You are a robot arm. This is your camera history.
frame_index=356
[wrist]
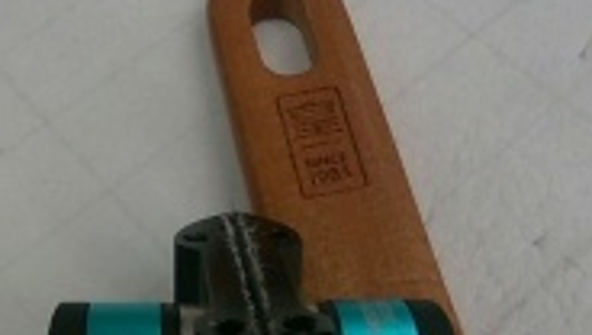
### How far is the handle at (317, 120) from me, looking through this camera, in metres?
0.120 m.

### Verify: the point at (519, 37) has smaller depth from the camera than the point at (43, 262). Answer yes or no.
No.

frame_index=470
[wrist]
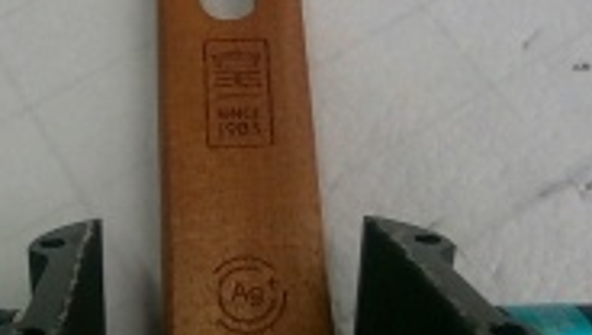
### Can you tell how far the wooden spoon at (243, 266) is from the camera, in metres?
0.105 m.

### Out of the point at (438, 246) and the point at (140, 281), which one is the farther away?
The point at (140, 281).

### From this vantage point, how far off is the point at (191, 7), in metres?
0.123 m.

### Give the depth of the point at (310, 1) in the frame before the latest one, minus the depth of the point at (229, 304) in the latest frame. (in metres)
0.031 m.

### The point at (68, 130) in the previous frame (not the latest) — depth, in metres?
0.123 m.

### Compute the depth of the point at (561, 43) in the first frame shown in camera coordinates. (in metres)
0.139 m.

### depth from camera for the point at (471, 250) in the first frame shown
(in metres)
0.116 m.

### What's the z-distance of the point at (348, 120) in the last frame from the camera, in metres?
0.124 m.

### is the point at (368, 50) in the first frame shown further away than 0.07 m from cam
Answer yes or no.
Yes.

